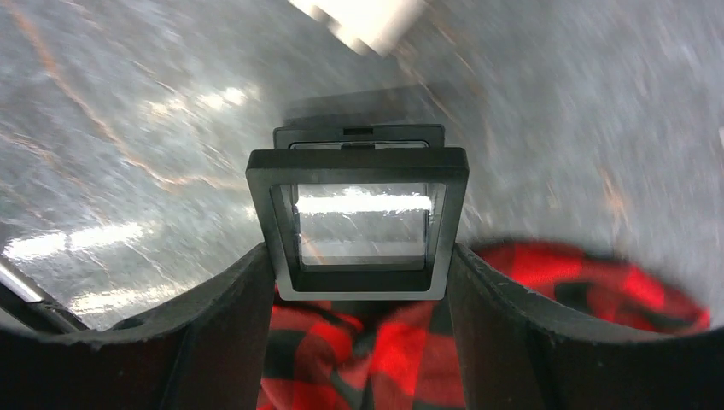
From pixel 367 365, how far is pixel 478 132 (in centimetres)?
14.6

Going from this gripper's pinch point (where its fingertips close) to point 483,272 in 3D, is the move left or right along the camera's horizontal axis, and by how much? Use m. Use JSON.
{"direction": "right", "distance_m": 0.036}

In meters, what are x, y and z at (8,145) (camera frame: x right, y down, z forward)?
(-0.150, -0.025, 0.153)

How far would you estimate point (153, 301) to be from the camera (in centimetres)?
22.7

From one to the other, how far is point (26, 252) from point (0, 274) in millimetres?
27

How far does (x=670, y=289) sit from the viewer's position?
26.4cm

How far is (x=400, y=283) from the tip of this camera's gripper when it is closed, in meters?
0.02

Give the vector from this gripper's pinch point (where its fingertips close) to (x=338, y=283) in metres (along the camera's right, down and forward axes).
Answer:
(-0.010, 0.014, 0.005)

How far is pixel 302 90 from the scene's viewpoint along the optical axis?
0.487 ft

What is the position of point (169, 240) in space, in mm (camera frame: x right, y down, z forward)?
(-106, 18, 196)

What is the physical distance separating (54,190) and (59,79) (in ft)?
0.19

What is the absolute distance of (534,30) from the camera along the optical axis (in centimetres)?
14.1

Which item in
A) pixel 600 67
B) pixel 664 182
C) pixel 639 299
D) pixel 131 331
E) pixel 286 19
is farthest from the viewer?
pixel 639 299

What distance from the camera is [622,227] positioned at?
0.22 metres

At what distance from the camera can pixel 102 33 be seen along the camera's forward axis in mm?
129

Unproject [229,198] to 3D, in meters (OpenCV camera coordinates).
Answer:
(-0.068, -0.004, 0.181)

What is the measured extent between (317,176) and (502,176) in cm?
11.1

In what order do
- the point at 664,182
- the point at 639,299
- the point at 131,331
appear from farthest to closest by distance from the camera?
1. the point at 639,299
2. the point at 664,182
3. the point at 131,331

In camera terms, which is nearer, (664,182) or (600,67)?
(600,67)

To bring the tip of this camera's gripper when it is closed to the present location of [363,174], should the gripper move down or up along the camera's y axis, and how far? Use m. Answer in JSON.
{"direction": "up", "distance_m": 0.028}

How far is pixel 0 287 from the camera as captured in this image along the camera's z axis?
20.5 centimetres

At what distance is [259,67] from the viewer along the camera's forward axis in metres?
0.14

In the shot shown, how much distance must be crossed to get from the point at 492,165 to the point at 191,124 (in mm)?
139

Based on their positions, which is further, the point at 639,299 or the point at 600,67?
the point at 639,299

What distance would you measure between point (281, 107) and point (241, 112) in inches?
0.66

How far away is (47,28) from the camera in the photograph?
0.13 meters

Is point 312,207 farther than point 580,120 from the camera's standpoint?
No
